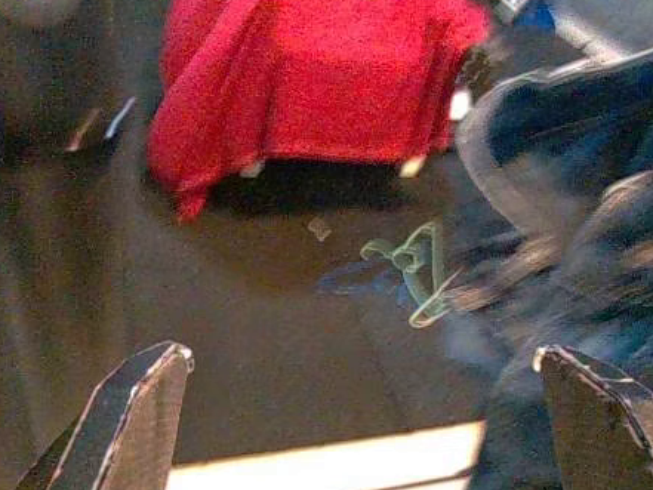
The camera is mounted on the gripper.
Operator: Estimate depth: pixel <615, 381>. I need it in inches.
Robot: It's roughly 3.6 inches from the lens.
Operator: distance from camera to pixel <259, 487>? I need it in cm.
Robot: Somewhere near 90.0 centimetres.
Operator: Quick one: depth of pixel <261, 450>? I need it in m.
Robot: Roughly 0.948 metres from the viewpoint.
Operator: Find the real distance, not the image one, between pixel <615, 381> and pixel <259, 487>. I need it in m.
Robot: Straight line: 0.893 metres.
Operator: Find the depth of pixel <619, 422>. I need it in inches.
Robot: I'd say 3.3 inches.
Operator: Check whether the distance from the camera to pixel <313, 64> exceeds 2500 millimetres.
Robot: no
